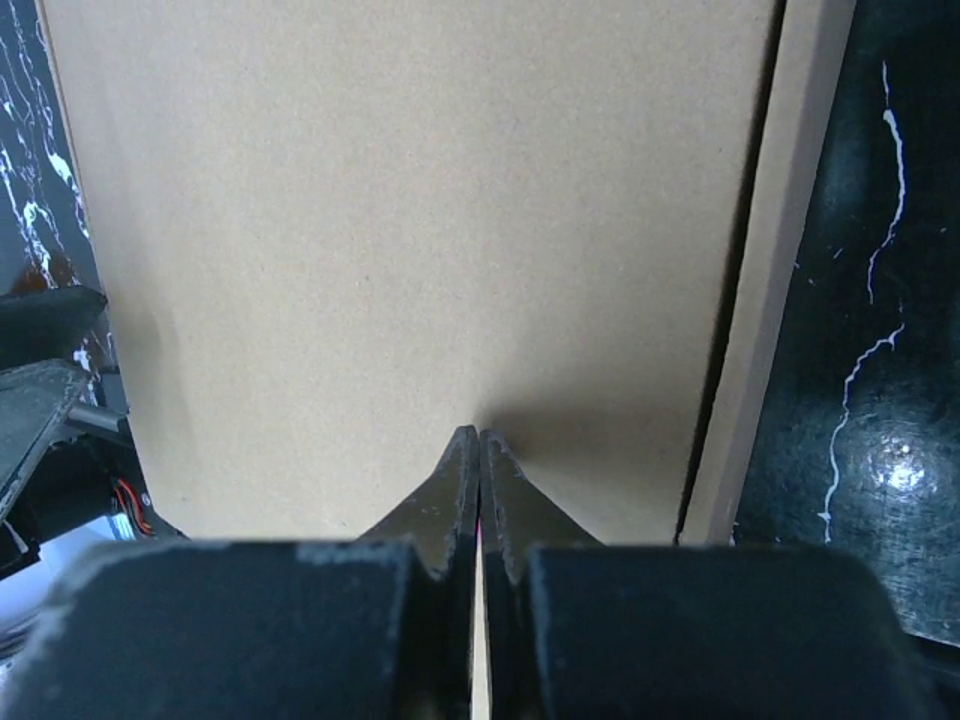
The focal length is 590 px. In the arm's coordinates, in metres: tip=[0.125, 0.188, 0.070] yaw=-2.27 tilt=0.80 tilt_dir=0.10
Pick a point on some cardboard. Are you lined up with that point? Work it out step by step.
Cardboard: pixel (387, 225)
Where the gripper would land, going straight down: (512, 421)
Gap right in the picture ≈ -0.045 m
Gap up in the picture ≈ 0.049 m
Picture right, in the arm's axes = (cos(yaw), sin(yaw)) = (cos(-2.27), sin(-2.27)) = (-0.644, -0.765)
Picture up, in the arm's axes = (-sin(yaw), cos(yaw)) = (0.765, -0.644)
Move = gap right * picture right + gap up * picture up = -0.045 * (-0.644, -0.765) + 0.049 * (0.765, -0.644) = (0.066, 0.003) m
New position = tip + move = (0.125, 0.188) + (0.066, 0.003) = (0.191, 0.191) m
Distance to move = sqrt(0.066^2 + 0.003^2) = 0.066 m
Lined up (within 0.02 m)? 0.066 >= 0.02, so no
